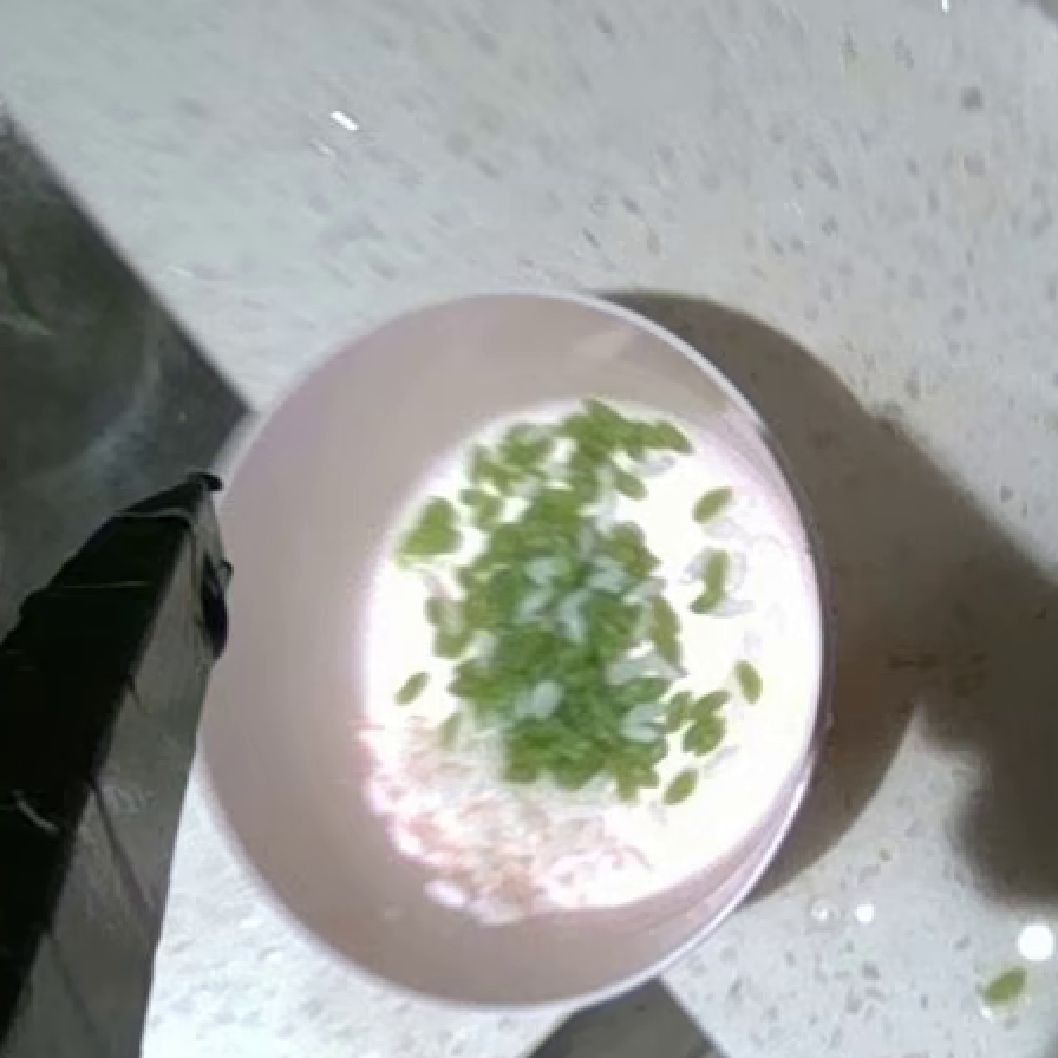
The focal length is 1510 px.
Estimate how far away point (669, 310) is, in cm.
29.0
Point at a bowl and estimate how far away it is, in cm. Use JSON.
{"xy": [480, 360], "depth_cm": 29.5}
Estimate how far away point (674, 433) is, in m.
0.289
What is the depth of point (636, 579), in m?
0.291
